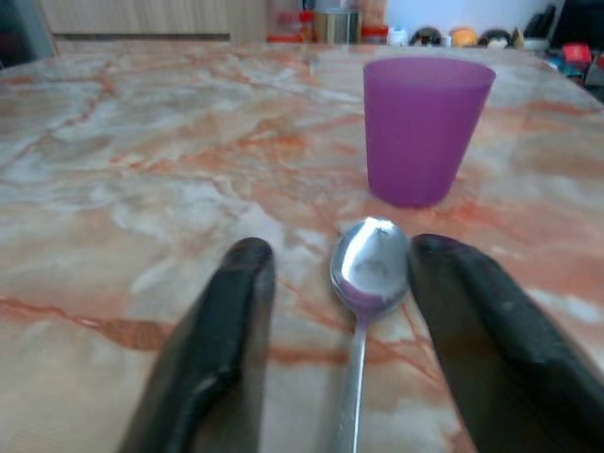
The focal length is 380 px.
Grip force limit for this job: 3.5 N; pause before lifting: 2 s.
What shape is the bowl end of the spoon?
The bowl end of the spoon is a rounded oval.

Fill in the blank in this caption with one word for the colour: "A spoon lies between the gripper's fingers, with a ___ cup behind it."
Purple

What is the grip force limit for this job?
The grip force limit is 3.5 N.

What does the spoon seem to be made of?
The spoon seems to be made of shiny metal.

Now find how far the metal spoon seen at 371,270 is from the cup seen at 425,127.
3.3 inches

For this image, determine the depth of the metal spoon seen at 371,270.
6.6 inches

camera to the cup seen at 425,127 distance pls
7.8 inches

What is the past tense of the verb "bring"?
The past tense of "bring" is "brought".

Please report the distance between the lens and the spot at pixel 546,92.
18.3 inches

